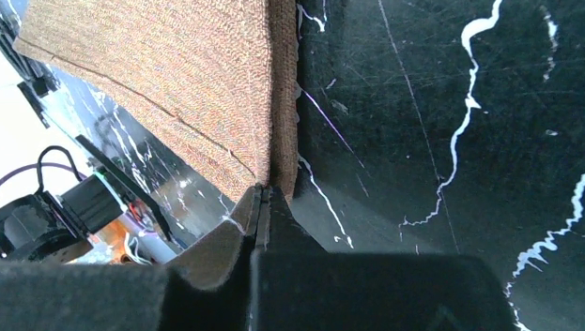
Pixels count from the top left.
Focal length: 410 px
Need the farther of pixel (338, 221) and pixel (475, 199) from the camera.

pixel (338, 221)

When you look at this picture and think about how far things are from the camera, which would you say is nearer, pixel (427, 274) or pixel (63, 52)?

pixel (427, 274)

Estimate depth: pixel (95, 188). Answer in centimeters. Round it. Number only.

48

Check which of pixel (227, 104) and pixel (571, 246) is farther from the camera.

pixel (227, 104)

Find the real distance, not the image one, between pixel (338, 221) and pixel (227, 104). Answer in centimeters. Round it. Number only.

6

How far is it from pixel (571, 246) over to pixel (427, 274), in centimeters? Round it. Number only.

8

